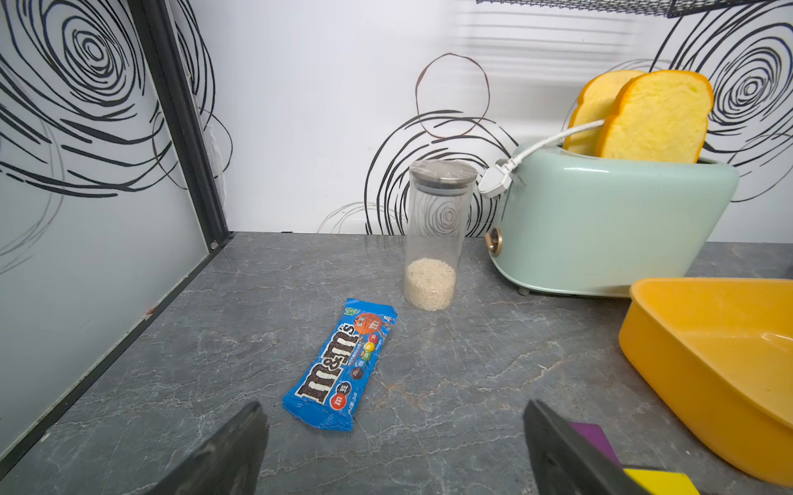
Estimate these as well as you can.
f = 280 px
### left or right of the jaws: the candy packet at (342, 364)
Pretty sure it's left.

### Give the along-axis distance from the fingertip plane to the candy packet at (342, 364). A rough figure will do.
12 cm in the pointing direction.

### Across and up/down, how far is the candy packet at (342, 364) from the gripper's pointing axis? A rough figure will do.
You'd move 5 cm left and 11 cm down.

